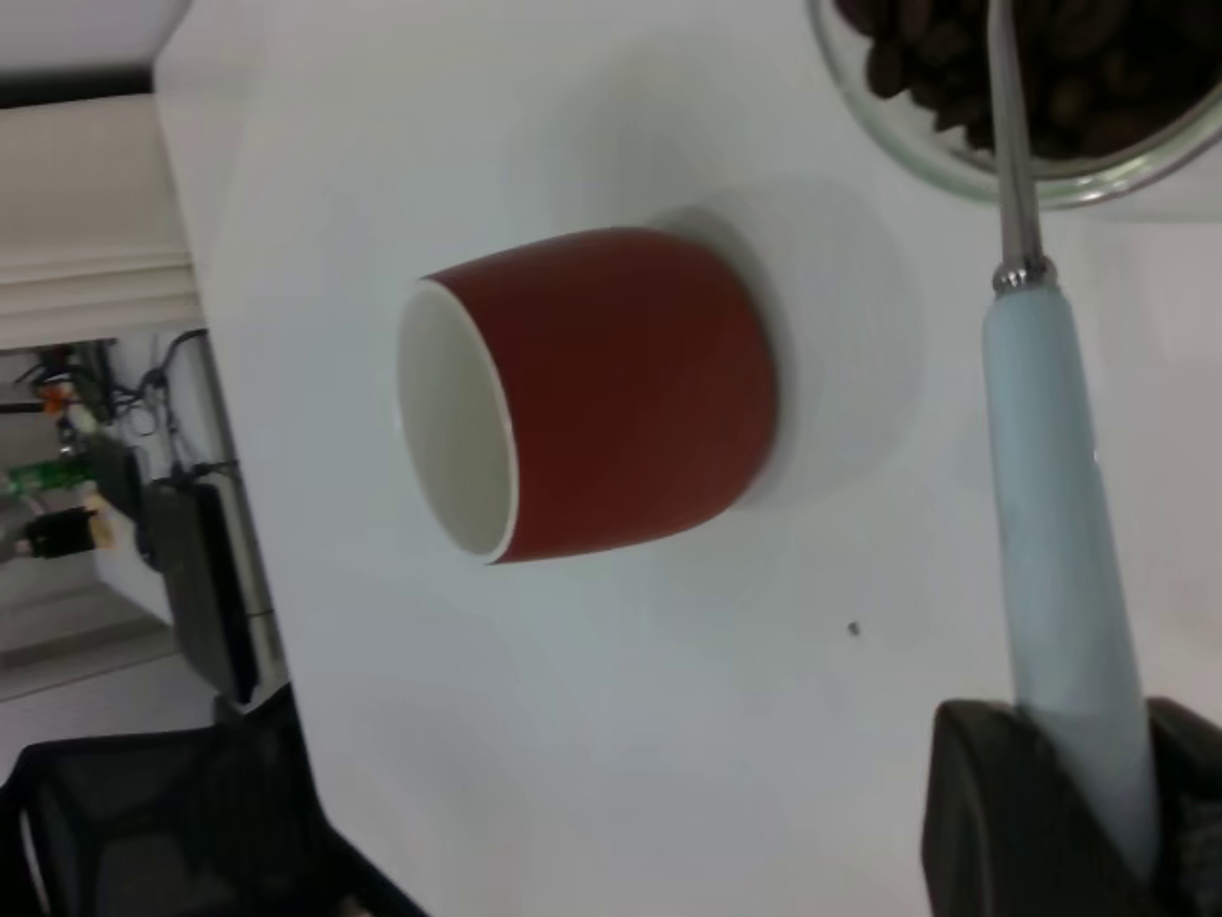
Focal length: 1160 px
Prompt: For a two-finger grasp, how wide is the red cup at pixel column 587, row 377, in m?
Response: Something like 0.111 m.

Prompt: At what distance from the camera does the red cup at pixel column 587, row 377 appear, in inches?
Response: The depth is 11.6 in.

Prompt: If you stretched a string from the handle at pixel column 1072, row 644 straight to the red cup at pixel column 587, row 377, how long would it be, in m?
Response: About 0.190 m apart.

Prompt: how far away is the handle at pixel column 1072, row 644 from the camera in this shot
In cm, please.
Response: That's 11.6 cm.

